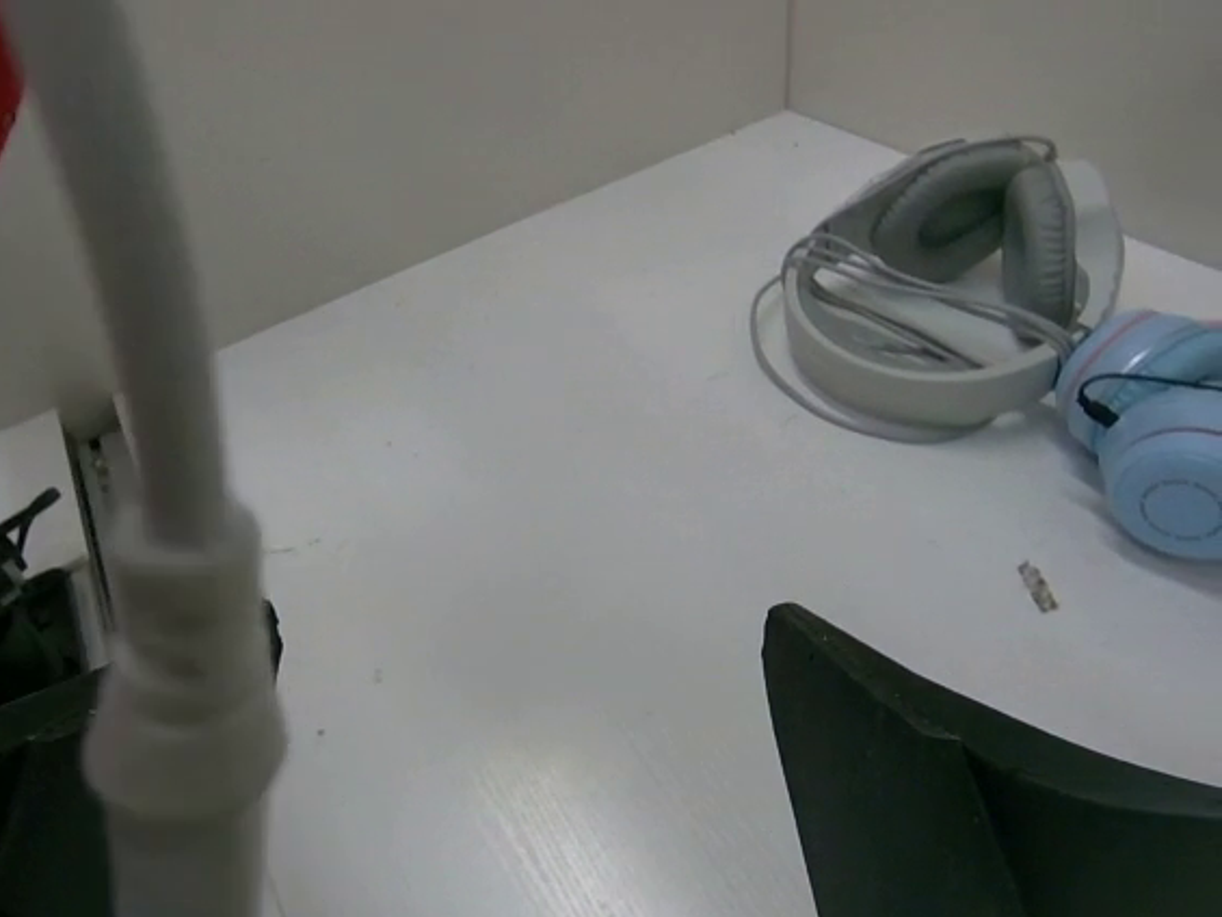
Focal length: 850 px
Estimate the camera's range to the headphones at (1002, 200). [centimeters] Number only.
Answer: 55.1
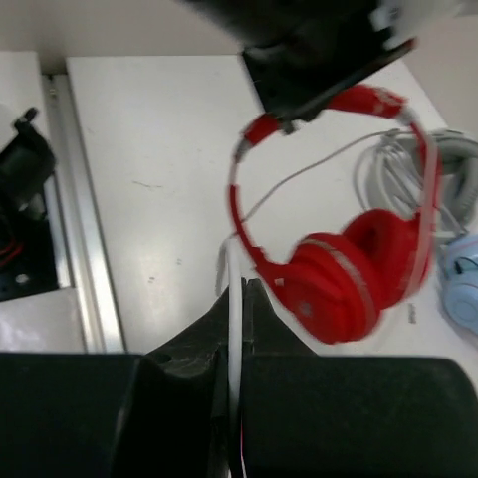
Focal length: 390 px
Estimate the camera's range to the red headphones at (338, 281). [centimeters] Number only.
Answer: 26.9
